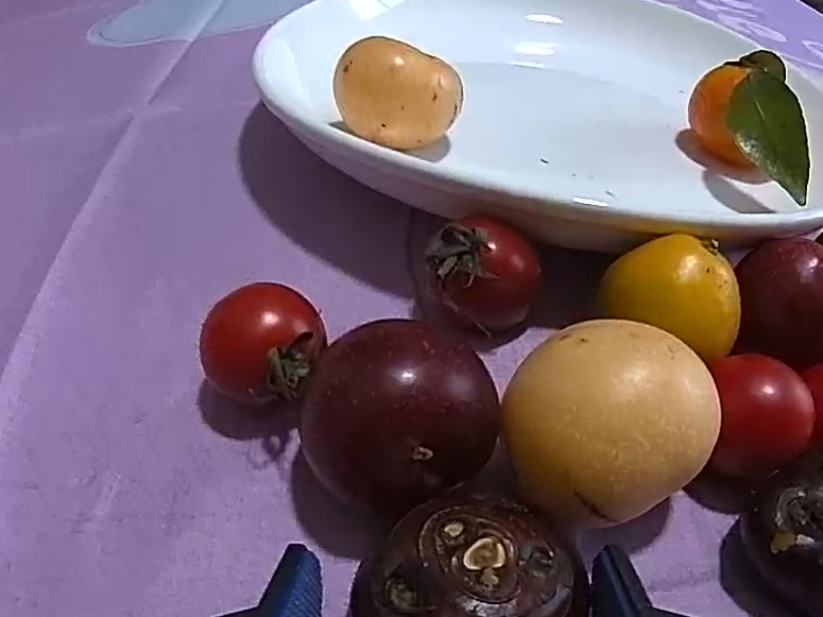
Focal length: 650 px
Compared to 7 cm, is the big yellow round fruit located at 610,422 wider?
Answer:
No.
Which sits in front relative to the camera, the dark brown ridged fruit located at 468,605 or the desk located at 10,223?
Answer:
dark brown ridged fruit
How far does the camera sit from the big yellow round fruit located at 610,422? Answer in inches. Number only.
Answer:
4.5
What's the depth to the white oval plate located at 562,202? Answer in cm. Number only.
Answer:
15.6
